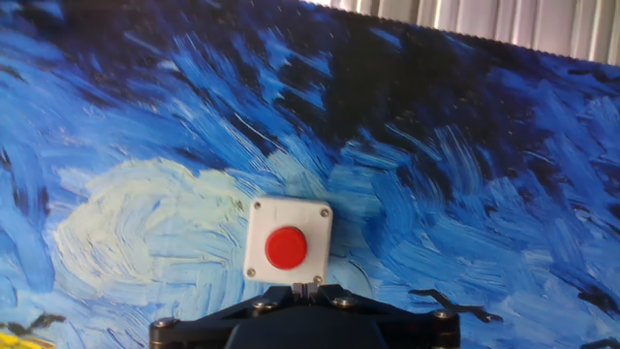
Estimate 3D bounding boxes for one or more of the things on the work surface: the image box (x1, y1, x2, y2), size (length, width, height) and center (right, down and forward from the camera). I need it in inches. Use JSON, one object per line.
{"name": "white box red button", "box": [244, 197, 332, 284], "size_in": [2.8, 2.7, 3.7], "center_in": [-0.7, 2.2, 15.4]}

